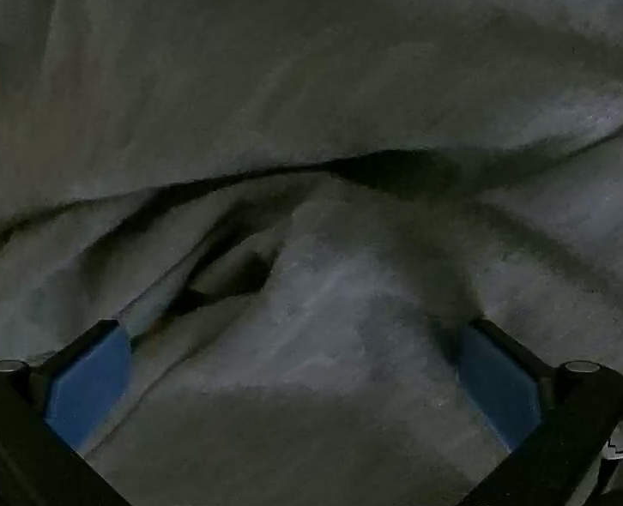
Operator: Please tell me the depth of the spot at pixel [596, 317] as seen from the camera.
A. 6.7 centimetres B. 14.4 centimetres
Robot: B.
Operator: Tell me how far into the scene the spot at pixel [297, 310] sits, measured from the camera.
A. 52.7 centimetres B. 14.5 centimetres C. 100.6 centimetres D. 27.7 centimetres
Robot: B.
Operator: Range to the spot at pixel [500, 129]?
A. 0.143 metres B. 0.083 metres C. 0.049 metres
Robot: A.
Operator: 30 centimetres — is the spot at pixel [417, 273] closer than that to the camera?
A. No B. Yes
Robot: B.
